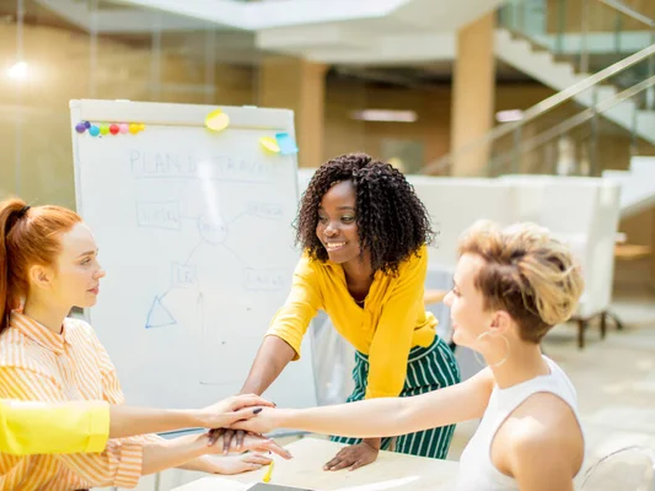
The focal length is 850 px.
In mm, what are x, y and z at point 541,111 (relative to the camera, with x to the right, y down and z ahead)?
(1986, -1250, 7856)

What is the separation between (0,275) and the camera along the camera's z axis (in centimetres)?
156

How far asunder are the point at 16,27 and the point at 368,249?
4594 millimetres

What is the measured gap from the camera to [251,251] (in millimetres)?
2663

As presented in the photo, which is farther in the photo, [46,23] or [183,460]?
[46,23]

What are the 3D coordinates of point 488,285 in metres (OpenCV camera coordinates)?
(0.24, 0.06, 1.28)

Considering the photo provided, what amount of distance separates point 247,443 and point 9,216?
615 mm

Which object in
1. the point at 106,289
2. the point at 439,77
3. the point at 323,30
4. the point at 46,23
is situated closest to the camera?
the point at 106,289

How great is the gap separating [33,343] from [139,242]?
0.94 meters

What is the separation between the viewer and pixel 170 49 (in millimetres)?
7810

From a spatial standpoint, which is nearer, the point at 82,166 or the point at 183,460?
the point at 183,460

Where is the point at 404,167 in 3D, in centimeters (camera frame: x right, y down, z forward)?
(125, -126, 1371)

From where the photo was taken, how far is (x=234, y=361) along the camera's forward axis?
2569 millimetres

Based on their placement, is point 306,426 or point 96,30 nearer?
point 306,426

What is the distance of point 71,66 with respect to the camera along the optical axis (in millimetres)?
6280

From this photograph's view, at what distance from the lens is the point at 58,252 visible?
1.60 metres

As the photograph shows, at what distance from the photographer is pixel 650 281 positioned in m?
9.83

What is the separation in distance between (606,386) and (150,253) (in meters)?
3.58

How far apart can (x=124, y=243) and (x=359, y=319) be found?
85 centimetres

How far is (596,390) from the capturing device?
5.04 m

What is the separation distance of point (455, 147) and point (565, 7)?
82.2 inches

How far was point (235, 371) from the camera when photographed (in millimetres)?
2567

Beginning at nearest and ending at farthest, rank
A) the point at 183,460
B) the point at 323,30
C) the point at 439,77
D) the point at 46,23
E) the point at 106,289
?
the point at 183,460 → the point at 106,289 → the point at 46,23 → the point at 323,30 → the point at 439,77
